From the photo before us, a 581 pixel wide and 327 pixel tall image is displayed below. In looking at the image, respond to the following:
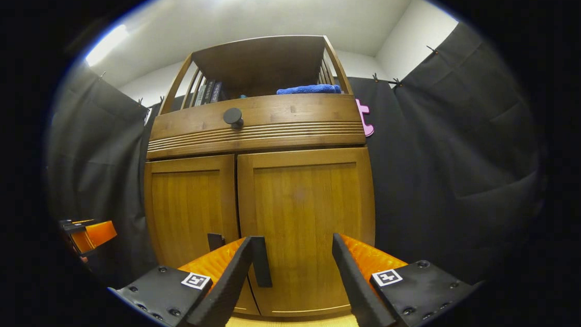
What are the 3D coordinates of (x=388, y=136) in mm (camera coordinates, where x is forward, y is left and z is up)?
(1116, -762, 246)

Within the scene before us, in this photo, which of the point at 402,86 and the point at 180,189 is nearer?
the point at 180,189

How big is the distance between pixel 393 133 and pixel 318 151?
3.465 ft

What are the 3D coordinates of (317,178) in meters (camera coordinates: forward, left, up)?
(0.333, -0.055, -0.033)

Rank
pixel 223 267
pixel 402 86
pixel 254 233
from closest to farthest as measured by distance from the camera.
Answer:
pixel 223 267
pixel 254 233
pixel 402 86

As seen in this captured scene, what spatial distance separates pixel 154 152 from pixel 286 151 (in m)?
0.383

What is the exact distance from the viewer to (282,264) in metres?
0.301

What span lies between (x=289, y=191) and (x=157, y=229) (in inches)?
15.53

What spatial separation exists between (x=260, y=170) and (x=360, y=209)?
23.1 cm

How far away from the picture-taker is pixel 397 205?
3.154 feet

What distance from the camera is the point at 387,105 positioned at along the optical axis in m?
1.115

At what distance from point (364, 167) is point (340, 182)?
0.066 metres

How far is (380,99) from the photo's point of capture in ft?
3.871

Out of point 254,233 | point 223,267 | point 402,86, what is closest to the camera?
point 223,267

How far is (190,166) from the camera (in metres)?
0.340

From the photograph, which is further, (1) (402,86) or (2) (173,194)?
(1) (402,86)

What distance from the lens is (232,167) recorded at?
1.105 ft

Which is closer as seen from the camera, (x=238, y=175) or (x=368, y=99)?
(x=238, y=175)

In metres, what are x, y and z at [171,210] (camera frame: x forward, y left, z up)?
(0.323, 0.297, -0.131)

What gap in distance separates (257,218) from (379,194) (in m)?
0.995

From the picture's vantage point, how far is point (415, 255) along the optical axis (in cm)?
71.2

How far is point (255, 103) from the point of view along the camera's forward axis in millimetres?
391

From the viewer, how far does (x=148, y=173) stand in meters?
0.340
